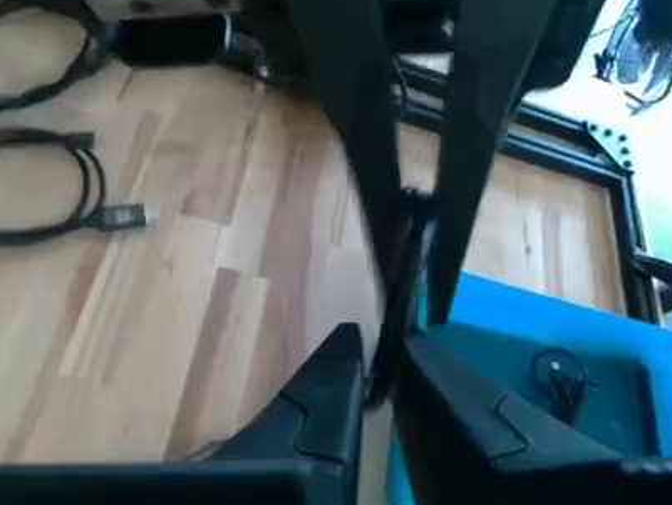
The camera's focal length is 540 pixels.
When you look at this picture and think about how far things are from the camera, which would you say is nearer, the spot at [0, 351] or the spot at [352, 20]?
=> The spot at [352, 20].
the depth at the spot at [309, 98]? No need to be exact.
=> Approximately 57 centimeters.
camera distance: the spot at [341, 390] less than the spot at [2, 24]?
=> Yes.
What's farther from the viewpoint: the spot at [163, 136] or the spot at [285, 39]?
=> The spot at [163, 136].
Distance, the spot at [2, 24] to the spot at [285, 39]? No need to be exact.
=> Approximately 51 centimeters.
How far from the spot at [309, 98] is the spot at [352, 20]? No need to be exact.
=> Approximately 48 centimeters.
